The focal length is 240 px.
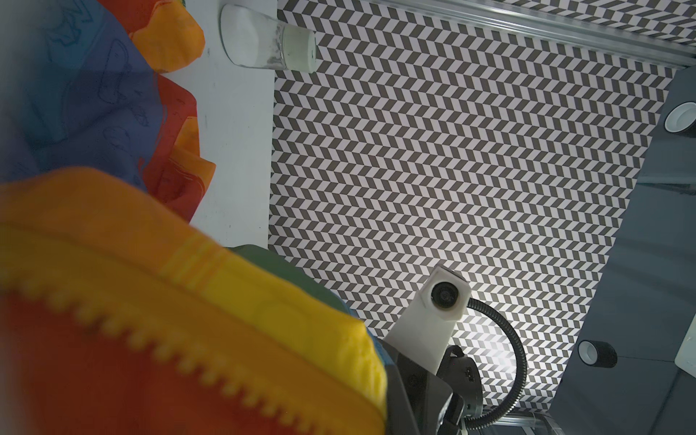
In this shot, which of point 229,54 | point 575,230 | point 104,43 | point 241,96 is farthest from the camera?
point 575,230

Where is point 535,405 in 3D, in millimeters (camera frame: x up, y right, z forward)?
(-495, 508, 766)

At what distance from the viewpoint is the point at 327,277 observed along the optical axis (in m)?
0.67

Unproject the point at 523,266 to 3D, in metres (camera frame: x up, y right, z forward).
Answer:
(-0.074, 0.402, 0.657)

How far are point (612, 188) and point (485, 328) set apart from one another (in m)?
0.47

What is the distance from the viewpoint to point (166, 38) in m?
0.20

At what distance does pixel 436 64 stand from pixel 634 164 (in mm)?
535

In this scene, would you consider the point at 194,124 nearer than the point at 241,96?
Yes

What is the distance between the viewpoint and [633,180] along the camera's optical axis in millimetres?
605

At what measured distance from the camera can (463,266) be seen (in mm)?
660

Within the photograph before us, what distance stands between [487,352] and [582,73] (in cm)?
70.7

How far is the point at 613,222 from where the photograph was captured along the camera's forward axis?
0.62 meters

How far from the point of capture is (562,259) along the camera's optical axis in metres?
0.65

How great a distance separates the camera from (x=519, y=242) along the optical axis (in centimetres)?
64.1

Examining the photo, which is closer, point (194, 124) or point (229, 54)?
point (194, 124)

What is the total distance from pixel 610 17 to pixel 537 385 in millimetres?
880

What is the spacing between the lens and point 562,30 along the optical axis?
52.9cm

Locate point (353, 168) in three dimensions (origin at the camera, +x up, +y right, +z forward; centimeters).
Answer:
(15.6, -4.3, 59.7)

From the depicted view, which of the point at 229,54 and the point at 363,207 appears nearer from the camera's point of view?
the point at 229,54

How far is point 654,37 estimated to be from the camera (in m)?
0.52

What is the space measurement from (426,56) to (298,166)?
0.37 m

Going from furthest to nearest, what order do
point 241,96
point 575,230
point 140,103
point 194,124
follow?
point 575,230, point 241,96, point 194,124, point 140,103

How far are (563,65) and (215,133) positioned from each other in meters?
0.72
